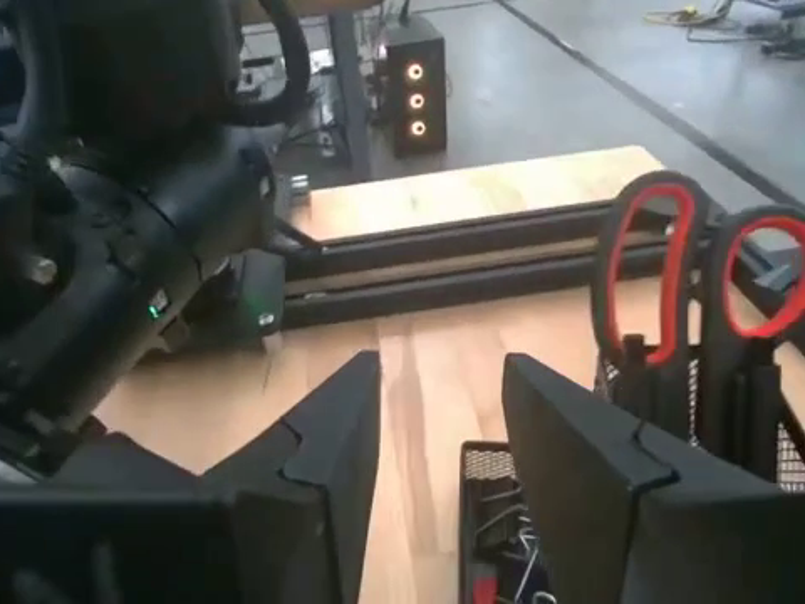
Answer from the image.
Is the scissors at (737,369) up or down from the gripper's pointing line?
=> down
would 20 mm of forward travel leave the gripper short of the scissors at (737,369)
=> Yes.
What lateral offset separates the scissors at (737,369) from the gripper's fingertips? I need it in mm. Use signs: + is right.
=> +94
